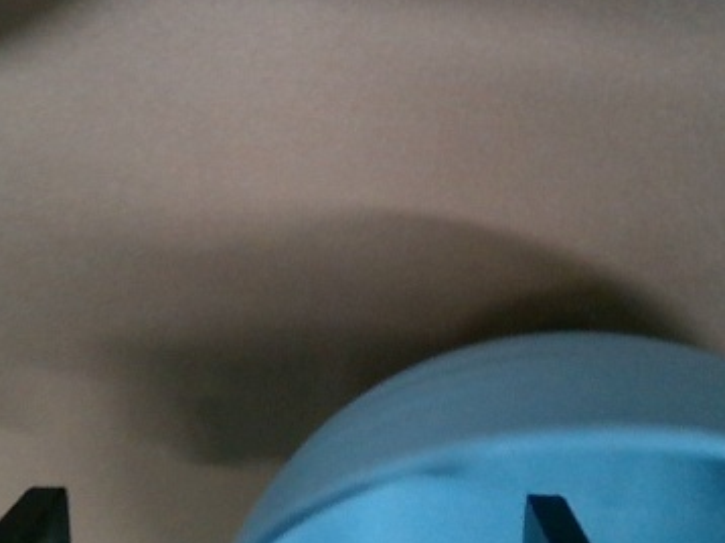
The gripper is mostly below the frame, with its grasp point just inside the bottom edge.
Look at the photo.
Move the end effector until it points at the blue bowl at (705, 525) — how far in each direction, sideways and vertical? right: 3.4 in / up: 0.0 in
